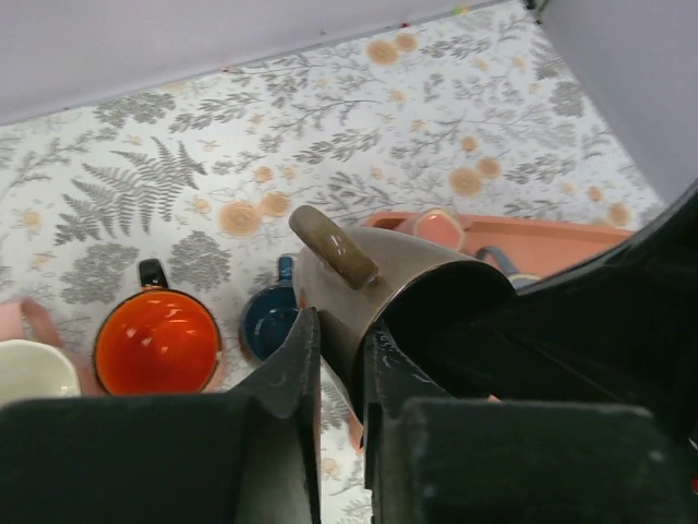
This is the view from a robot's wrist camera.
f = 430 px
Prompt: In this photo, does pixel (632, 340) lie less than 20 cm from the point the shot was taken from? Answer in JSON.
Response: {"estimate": true}

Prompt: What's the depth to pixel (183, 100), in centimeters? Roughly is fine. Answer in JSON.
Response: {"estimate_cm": 47}

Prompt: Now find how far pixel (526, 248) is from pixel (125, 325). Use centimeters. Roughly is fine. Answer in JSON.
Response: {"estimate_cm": 40}

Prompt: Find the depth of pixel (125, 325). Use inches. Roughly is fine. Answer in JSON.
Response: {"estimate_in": 13}

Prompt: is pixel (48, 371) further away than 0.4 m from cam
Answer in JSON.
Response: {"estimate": false}

